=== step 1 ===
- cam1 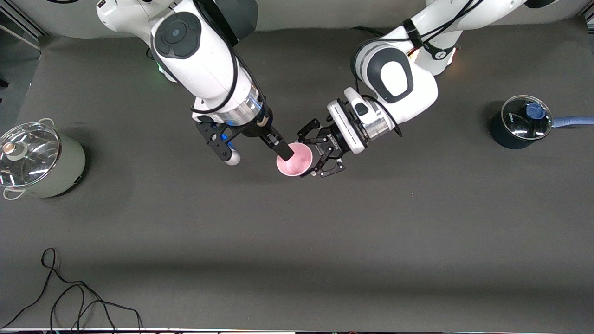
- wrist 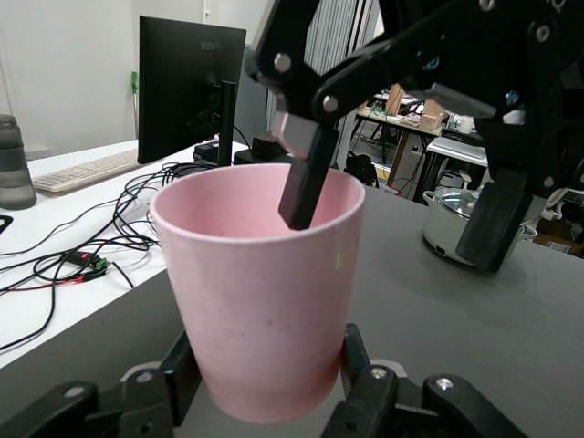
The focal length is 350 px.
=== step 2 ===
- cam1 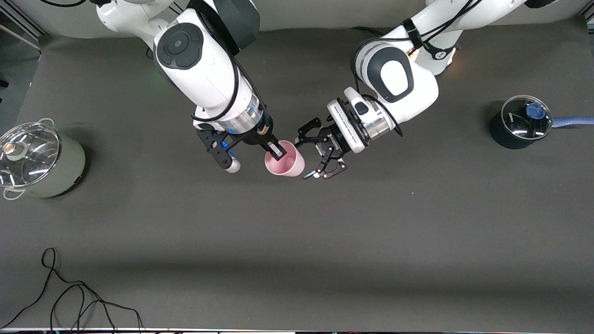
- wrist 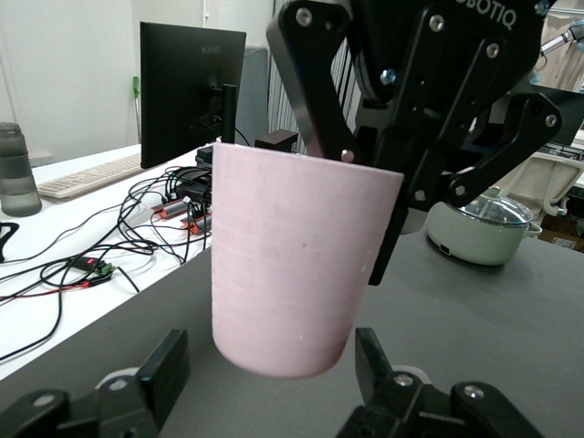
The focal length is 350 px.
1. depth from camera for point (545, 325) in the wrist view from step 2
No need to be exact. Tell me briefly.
77 cm.
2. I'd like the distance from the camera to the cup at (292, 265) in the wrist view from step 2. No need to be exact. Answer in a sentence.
I'd estimate 12 cm.
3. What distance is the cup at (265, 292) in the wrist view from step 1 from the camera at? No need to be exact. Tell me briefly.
9 cm.
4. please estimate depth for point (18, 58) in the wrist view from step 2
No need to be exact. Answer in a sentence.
It's 184 cm away.
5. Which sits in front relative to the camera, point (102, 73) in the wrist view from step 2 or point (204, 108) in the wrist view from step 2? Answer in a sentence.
Point (204, 108) in the wrist view from step 2 sits closer.
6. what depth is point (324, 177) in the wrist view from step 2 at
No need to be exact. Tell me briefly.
About 11 cm.
